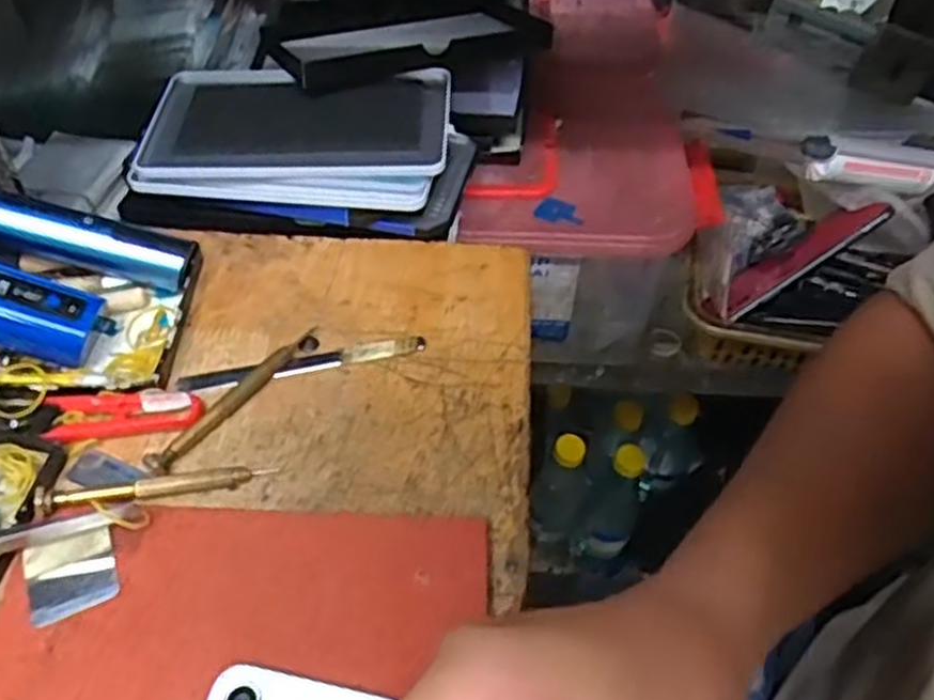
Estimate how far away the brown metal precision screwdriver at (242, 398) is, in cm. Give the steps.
Edge pixels: (150, 470), (315, 331)
Physical span across the view ≈ 10.7 cm
Span in pixels = sqrt((315 - 150)^2 + (470 - 331)^2) = 216 px
Focal length ≈ 840 px
Distance from the camera = focal length * physical span / span in pixels = 840 * 10.7 / 216 = 41.6 cm
